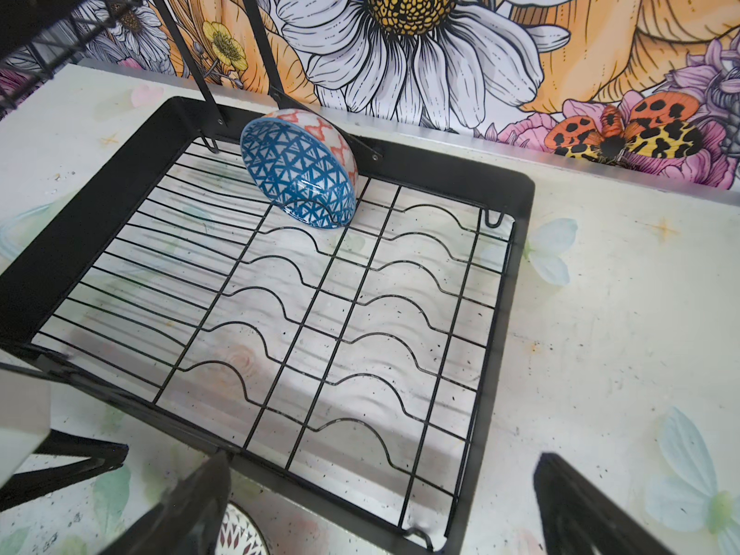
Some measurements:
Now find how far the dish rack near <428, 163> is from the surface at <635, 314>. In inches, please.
Roughly 9.3 in.
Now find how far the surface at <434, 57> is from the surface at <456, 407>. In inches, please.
Roughly 14.0 in.
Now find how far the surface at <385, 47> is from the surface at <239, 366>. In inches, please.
Roughly 14.5 in.
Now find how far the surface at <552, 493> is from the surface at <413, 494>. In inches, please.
Roughly 7.2 in.
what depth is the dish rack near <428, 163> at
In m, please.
Maybe 0.307 m.
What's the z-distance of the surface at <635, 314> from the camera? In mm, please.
Its depth is about 278 mm.
